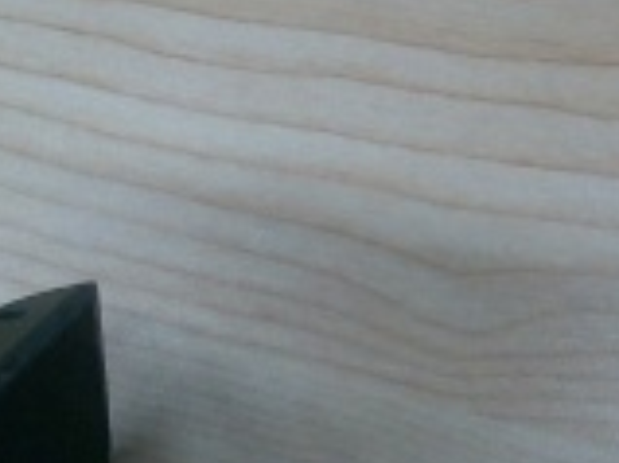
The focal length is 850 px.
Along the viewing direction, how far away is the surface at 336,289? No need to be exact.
About 11 centimetres.

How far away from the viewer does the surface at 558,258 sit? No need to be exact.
It's 11 centimetres away.

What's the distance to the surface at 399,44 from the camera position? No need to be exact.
The depth is 14 centimetres.

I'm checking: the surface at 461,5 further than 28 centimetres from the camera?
nope

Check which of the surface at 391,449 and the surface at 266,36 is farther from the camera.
The surface at 266,36 is farther.

